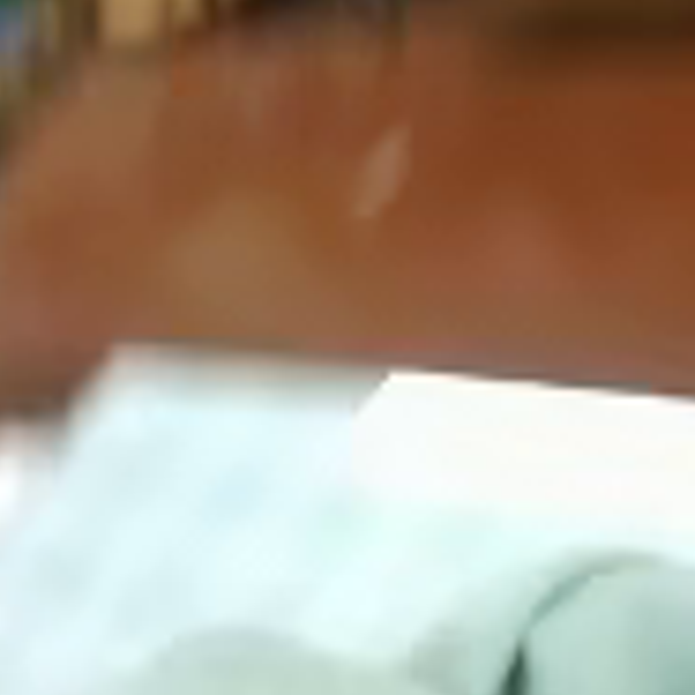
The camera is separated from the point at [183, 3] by 1205 mm.
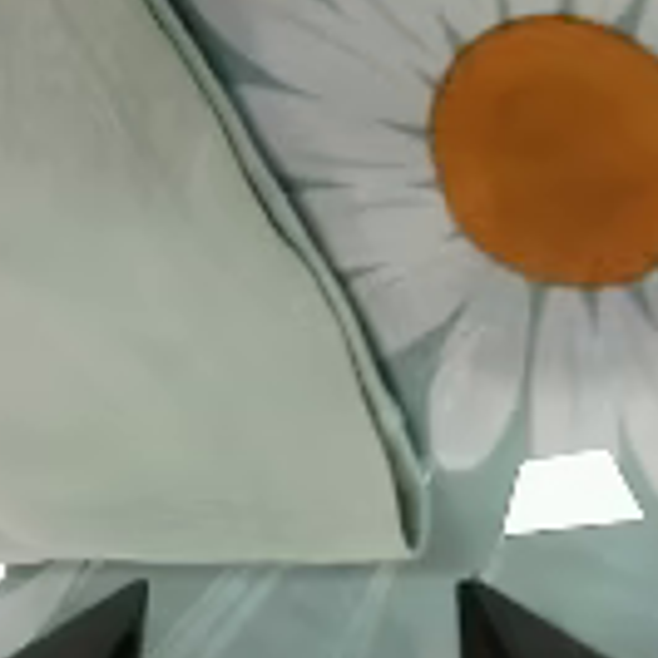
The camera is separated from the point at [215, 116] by 178 mm.
